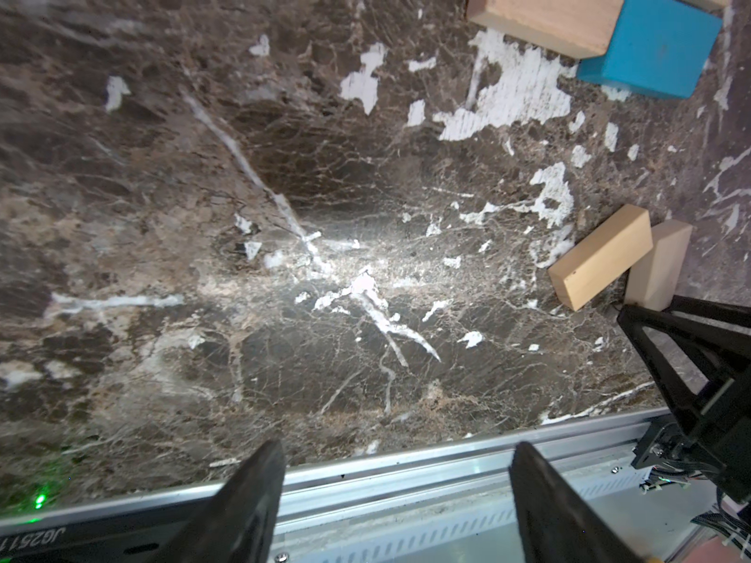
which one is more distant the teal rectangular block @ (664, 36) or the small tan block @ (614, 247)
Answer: The small tan block.
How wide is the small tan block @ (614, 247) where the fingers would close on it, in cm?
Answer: 3.2 cm.
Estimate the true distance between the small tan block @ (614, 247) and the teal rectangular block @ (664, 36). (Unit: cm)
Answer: 9.4 cm.
